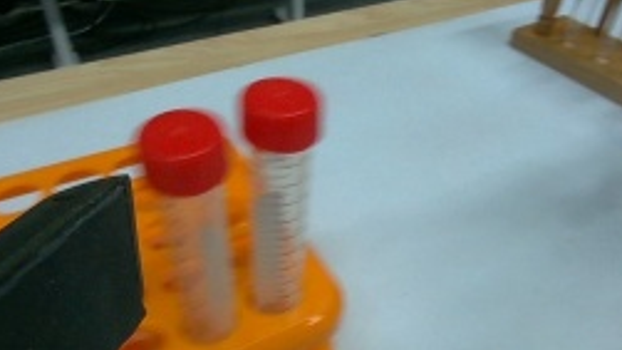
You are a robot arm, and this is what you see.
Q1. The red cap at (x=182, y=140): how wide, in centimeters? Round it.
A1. 2 cm

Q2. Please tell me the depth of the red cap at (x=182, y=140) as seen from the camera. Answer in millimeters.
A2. 120 mm

